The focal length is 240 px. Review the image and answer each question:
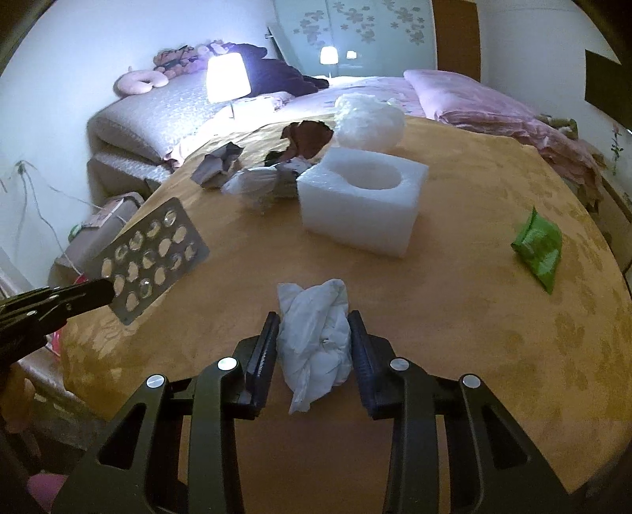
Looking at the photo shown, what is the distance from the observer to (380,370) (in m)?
0.076

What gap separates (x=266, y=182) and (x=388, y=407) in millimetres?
163

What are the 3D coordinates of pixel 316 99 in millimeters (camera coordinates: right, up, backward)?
(16, 887, -1137)

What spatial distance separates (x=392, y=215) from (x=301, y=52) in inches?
148.17

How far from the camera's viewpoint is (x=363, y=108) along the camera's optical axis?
8.25 inches

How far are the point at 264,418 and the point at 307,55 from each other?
12.579 feet

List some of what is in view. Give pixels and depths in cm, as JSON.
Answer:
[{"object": "empty blister pack", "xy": [152, 259], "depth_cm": 14.7}, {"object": "crumpled tissue", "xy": [316, 336], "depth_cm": 10.3}]

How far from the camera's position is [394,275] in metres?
0.144

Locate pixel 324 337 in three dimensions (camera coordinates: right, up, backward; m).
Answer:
(0.004, -0.034, -0.103)

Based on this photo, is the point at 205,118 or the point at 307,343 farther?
the point at 205,118

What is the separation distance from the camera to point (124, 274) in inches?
5.04

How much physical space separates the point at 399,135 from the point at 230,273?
214 mm

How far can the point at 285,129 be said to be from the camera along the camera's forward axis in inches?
8.60

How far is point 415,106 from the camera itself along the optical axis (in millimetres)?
865

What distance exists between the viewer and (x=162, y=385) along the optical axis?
0.204 ft

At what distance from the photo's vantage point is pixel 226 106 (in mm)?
1131

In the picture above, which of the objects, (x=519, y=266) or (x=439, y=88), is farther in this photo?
(x=439, y=88)

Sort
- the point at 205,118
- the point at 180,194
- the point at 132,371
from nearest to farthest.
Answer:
the point at 132,371, the point at 180,194, the point at 205,118
